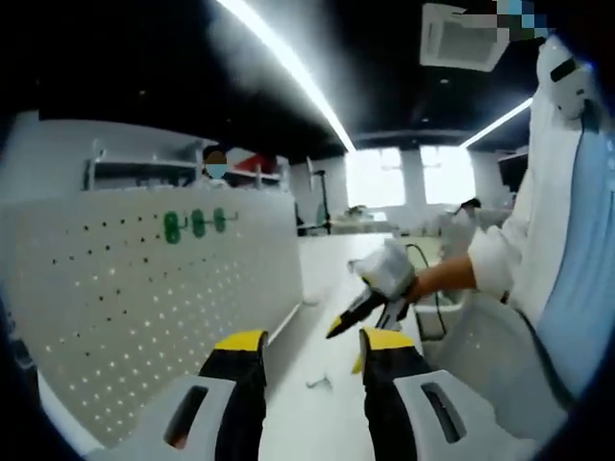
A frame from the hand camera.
range to the point at (325, 138)	463 centimetres.
small hook position in the image	(320, 382)
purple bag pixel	Not in view.
distance between the point at (429, 286) and the point at (163, 151)	335 centimetres.
